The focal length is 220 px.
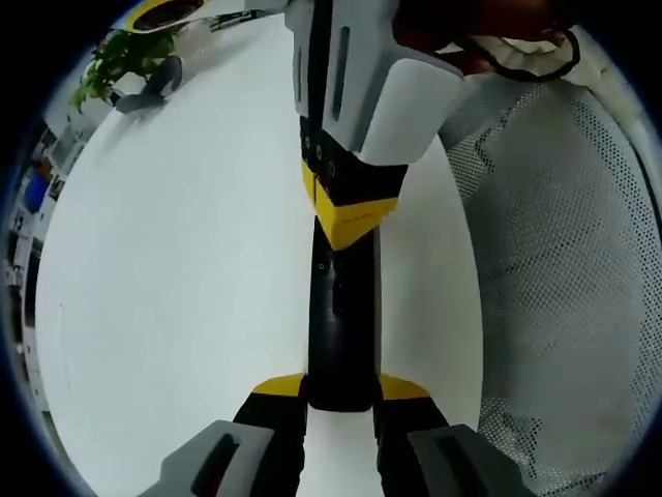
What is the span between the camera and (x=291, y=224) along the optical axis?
152 mm

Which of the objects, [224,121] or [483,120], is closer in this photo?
[483,120]

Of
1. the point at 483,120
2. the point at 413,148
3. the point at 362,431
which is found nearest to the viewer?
the point at 413,148

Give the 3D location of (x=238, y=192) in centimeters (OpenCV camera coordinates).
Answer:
(-8.4, -5.9, 16.0)

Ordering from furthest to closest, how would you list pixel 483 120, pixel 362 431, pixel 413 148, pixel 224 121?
1. pixel 224 121
2. pixel 483 120
3. pixel 362 431
4. pixel 413 148

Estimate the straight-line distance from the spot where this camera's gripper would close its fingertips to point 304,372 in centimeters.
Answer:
2.7

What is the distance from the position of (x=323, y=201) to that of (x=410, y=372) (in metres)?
0.114

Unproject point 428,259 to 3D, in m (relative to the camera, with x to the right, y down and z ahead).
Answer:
(0.061, -0.003, 0.143)

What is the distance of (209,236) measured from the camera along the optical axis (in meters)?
0.150

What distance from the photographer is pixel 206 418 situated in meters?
0.113

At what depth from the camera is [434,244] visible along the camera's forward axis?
0.145 meters

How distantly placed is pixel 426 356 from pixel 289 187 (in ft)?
0.514

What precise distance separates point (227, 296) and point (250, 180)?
9.6 cm

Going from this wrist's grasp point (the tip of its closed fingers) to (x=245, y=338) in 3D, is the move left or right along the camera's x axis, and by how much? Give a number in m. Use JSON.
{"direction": "left", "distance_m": 0.061}

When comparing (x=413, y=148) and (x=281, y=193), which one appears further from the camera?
(x=281, y=193)

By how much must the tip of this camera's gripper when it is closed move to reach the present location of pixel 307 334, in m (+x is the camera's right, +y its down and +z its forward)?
(-0.018, -0.006, 0.008)

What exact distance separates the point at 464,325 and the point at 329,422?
11.3 centimetres

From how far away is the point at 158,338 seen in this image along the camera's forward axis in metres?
0.128

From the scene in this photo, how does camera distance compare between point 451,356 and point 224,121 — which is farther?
point 224,121

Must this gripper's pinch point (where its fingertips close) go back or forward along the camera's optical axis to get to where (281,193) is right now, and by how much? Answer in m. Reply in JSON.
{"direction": "forward", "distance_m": 0.034}

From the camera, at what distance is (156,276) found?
0.462ft

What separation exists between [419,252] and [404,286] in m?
0.026

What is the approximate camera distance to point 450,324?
0.131 metres

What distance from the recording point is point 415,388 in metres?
0.083

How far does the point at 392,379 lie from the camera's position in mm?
95

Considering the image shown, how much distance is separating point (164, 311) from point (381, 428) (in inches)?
6.88

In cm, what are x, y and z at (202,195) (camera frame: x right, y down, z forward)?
(-12.3, -6.1, 16.0)
